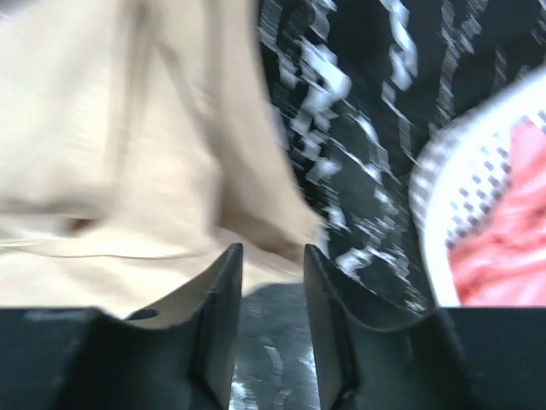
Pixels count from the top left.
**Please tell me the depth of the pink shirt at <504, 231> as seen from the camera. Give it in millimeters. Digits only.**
230

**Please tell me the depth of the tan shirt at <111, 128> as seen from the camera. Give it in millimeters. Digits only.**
232

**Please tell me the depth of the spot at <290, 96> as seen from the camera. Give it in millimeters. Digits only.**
229

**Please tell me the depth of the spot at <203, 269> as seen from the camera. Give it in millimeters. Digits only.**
259

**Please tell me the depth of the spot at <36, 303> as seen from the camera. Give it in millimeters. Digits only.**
276

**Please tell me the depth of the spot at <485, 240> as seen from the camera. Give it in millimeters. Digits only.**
235

